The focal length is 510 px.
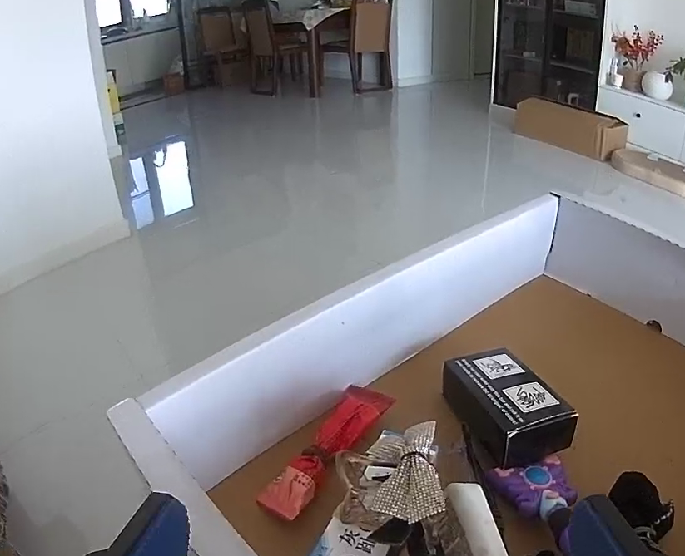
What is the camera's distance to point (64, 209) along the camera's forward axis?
1.711m

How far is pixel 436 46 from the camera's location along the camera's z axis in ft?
14.281

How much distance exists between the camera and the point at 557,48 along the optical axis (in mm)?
2930

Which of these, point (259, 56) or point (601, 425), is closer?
point (601, 425)

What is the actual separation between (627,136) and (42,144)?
118.05 inches

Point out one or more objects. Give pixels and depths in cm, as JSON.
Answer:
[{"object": "white-walled tray", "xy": [304, 332], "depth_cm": 33.5}, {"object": "rhinestone bow", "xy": [408, 490], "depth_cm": 24.5}, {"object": "black box", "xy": [508, 403], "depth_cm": 33.4}, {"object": "purple toy wand", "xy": [533, 486], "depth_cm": 30.1}, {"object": "red packet", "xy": [325, 457], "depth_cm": 33.0}]

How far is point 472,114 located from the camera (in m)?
3.449

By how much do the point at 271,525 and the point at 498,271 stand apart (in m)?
0.317

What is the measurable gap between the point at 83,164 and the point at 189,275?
62.3cm

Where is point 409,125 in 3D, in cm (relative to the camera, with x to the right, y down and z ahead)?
(41.9, -99.6, 319.1)

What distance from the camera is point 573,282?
545 mm

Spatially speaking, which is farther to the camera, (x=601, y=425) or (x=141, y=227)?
(x=141, y=227)

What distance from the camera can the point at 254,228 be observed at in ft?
6.379

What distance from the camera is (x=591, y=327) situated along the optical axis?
46.8 cm

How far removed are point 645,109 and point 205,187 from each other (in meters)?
2.476

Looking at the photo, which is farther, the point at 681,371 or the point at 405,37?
the point at 405,37

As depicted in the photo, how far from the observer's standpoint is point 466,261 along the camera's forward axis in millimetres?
435

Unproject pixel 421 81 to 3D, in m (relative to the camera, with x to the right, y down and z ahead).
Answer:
(0.696, -1.831, 4.458)
